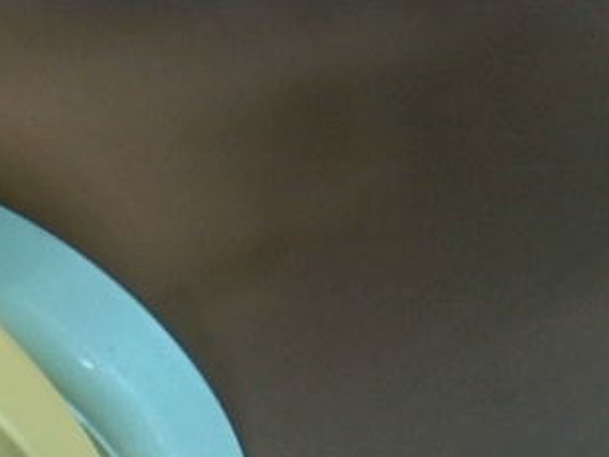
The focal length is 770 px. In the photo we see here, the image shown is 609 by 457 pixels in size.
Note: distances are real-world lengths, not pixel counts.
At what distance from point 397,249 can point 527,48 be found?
0.132 ft

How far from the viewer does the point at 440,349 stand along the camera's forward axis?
0.154 metres

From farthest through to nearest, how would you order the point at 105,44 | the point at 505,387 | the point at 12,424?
the point at 505,387
the point at 105,44
the point at 12,424

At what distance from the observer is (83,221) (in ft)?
0.508

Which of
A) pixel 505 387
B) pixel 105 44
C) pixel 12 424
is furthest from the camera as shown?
pixel 505 387

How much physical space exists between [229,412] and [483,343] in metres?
0.059

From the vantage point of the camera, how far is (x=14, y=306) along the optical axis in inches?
5.67

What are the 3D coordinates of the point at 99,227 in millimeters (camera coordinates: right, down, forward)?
(-42, 0, 155)

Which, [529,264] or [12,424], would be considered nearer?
[12,424]

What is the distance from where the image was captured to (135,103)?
14.0cm

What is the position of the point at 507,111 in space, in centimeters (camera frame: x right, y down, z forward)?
(3.2, -1.8, 13.0)

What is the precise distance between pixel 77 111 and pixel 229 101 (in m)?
0.030

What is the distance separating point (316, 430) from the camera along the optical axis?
17.1cm

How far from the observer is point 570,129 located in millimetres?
130

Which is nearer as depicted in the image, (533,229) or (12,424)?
(12,424)

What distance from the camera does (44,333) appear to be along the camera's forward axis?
0.472 feet

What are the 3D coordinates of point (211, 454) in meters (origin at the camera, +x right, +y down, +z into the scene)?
(-0.021, 0.051, 0.167)

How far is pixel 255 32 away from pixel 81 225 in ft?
0.181

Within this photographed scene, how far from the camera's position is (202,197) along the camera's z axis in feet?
0.484

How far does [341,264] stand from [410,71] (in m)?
0.039

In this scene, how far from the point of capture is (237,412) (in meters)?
0.173

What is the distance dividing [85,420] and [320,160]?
6.7 cm

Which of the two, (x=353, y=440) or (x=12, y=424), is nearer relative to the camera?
(x=12, y=424)
